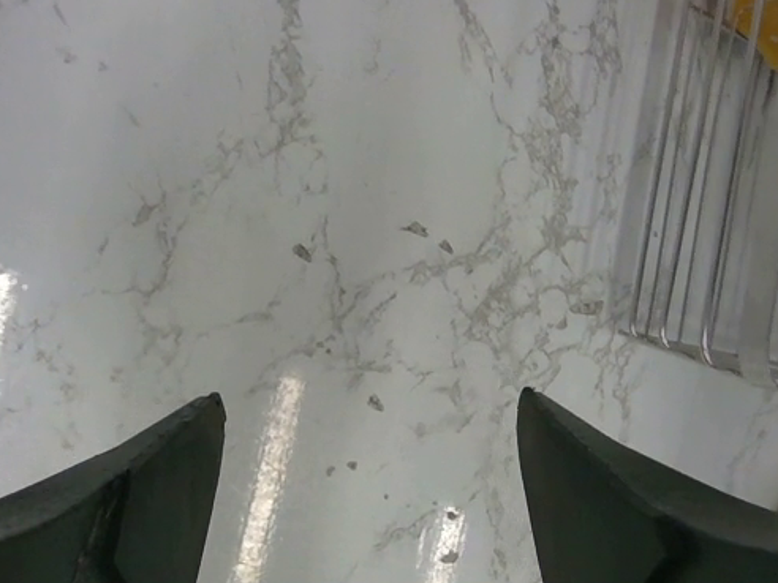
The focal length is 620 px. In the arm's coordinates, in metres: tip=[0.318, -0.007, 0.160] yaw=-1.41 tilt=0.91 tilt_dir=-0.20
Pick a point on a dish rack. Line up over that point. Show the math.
Dish rack: at (729, 147)
Where the gripper would land: (234, 357)
Offset right in the image ≈ 0.335 m
Offset up in the image ≈ 0.129 m
Image right, in the arm's axes = (cos(yaw), sin(yaw)) = (cos(-1.41), sin(-1.41)) = (0.160, -0.987)
Image up, in the arm's axes = (-sin(yaw), cos(yaw)) = (0.987, 0.160)
Move = offset right × image right + offset up × image up = 0.335 × (0.160, -0.987) + 0.129 × (0.987, 0.160) = (0.181, -0.310) m
New position = tip + move = (0.318, -0.007) + (0.181, -0.310) = (0.499, -0.317) m
Distance to move = √(0.181² + (-0.310)²) = 0.359 m
Lined up to begin with (within 0.02 m)? 0.359 ≥ 0.02, so no
